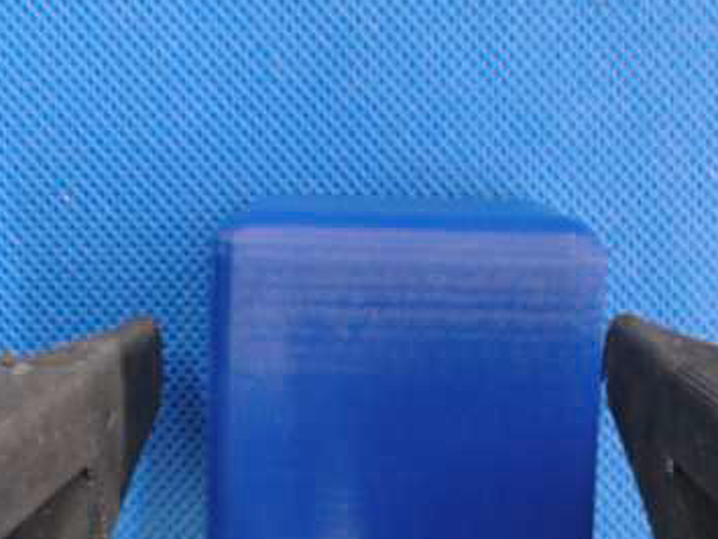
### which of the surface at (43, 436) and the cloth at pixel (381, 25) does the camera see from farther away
cloth at pixel (381, 25)

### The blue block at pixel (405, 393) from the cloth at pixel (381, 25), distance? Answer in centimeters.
5.6

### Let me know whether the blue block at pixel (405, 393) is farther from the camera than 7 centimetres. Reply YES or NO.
YES

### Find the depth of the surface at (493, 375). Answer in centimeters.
13.8

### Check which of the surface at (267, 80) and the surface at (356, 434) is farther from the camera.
surface at (267, 80)

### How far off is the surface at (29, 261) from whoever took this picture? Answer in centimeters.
17.5

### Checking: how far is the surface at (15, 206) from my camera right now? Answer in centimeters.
17.4

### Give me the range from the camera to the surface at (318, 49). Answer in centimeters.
17.2

